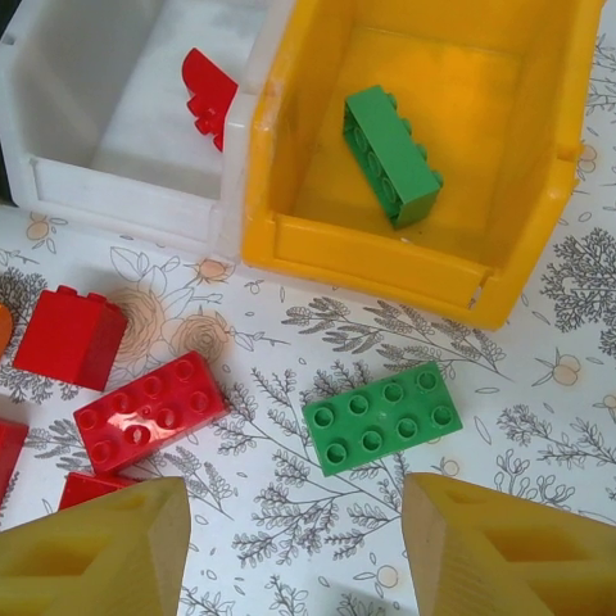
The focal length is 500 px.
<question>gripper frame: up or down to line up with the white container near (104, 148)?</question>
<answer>It's up in the gripper's frame.</answer>
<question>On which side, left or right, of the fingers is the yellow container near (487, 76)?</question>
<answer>Right.</answer>
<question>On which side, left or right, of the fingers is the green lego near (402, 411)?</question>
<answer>Right.</answer>
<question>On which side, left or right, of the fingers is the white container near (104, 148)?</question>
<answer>Left.</answer>
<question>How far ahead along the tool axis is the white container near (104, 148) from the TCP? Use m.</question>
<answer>0.23 metres ahead.</answer>
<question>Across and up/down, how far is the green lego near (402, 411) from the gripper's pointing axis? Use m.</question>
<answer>It's 0.05 metres to the right and 0.06 metres down.</answer>
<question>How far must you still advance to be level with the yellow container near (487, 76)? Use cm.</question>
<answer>Approximately 24 centimetres.</answer>
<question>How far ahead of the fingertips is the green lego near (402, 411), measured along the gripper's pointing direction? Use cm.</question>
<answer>Around 11 centimetres to go.</answer>
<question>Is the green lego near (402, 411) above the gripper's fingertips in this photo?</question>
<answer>Yes.</answer>
